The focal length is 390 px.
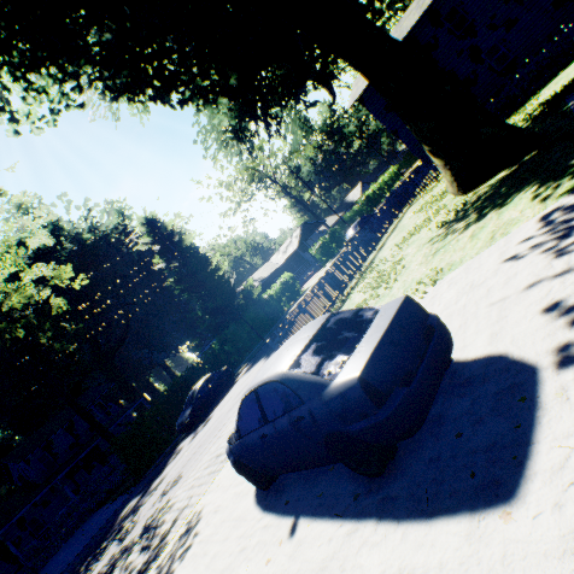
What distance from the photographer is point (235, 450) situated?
22.0ft

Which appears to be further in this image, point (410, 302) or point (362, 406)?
point (410, 302)

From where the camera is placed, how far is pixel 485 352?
4.93 meters

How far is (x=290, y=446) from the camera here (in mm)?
5429

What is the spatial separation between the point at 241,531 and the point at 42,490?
115 ft

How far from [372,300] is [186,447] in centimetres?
1265

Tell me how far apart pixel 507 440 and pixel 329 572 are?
7.10ft

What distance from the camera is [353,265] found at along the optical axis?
19381 mm

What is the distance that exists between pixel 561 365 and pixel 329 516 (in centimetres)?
302

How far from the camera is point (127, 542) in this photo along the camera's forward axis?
41.6 ft

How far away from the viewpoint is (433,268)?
31.5ft

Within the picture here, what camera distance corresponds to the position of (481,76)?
83.1 ft

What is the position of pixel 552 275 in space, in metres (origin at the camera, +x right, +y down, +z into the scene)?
(3.33, -0.16, 5.09)

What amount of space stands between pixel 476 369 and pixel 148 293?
53349 millimetres

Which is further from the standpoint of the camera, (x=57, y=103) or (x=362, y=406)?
(x=57, y=103)

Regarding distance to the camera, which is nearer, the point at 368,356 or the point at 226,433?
the point at 368,356

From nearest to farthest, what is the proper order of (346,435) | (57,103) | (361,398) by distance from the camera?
(361,398)
(346,435)
(57,103)

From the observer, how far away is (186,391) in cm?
2823

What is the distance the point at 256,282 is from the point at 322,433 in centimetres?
5113

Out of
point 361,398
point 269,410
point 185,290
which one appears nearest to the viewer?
point 361,398

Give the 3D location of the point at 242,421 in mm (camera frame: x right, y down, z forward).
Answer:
(-727, 2145, 6272)

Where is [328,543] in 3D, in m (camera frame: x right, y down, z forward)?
(0.44, 2.79, 4.40)

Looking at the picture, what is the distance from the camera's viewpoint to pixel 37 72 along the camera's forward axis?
11335 millimetres
